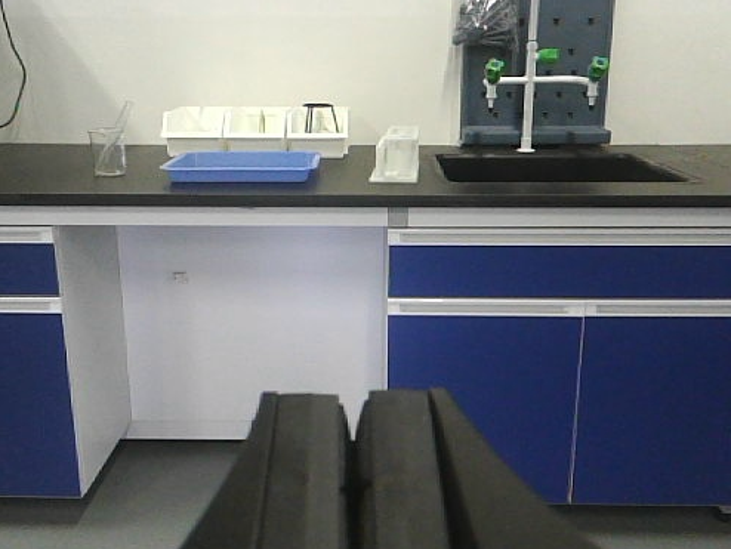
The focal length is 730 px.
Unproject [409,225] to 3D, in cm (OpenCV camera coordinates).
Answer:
(8.6, -9.5, 143.1)

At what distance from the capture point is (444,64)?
2.028m

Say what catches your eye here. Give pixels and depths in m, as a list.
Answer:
- rack (397, 156): 1.523 m

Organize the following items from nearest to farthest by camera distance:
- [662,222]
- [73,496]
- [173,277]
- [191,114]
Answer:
[662,222], [73,496], [173,277], [191,114]

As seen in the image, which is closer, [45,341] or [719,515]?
[45,341]

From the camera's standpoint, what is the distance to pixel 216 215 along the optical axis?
142.0cm

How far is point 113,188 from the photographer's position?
145.8 cm

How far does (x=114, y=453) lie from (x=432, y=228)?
109.5 centimetres

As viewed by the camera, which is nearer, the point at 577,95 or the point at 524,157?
the point at 524,157

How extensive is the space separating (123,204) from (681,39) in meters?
1.524

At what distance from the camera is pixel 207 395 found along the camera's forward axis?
6.389ft

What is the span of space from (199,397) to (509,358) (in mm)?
866

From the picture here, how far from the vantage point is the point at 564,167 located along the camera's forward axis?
1886 millimetres

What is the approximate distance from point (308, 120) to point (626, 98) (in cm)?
89.0

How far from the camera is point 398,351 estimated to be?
4.958 ft

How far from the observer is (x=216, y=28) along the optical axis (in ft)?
6.625

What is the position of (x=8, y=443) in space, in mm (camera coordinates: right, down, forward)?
(-765, 362, 1593)

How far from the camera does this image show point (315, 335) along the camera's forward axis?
189.5 cm
